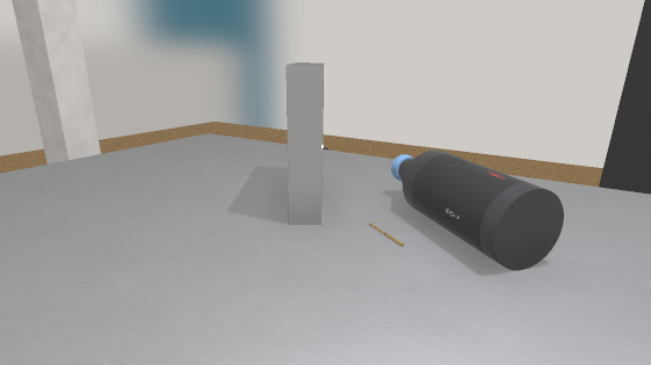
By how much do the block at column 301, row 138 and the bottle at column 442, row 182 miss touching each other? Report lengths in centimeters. Around 8 centimeters.
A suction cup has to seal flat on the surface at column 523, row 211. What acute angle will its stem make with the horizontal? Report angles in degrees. Around 0°.
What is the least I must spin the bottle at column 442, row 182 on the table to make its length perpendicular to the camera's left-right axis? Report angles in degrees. Around 19°.
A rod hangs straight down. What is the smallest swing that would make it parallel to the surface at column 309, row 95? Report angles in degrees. Around 0°.
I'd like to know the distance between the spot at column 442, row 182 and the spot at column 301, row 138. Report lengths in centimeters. Around 13 centimeters.
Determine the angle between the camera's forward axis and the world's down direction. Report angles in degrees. Around 74°.
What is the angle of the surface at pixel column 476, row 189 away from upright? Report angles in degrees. Around 45°.
